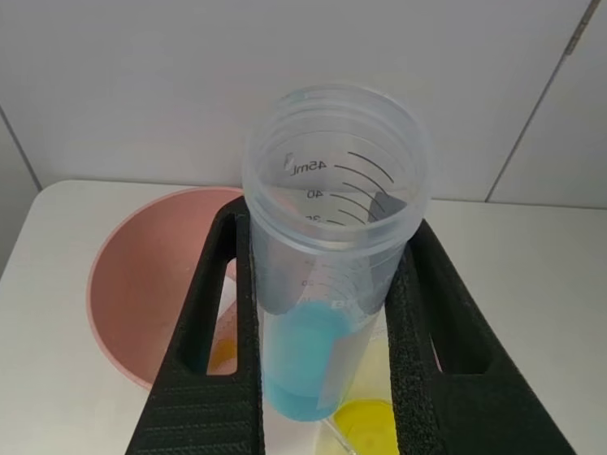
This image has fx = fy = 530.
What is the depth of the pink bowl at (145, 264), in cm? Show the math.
Actual span ≈ 12.2 cm
Opposite edges: (107, 356), (185, 190)
Apparent span = √((185 - 107)² + (356 - 190)²) = 183 px
Depth = focal length × actual span / apparent span = 530 × 12.2 / 183 = 35.3 cm
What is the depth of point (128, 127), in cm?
41.5
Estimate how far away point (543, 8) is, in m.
0.317
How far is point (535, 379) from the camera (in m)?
0.376
